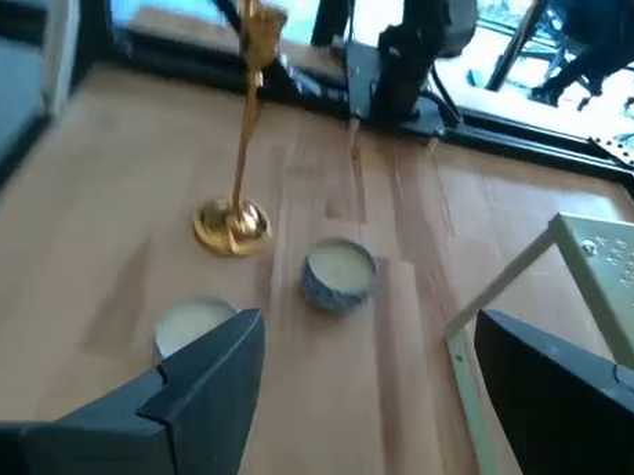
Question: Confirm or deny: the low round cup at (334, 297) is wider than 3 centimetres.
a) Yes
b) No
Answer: a

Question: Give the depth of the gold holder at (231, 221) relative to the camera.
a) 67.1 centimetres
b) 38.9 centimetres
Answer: b

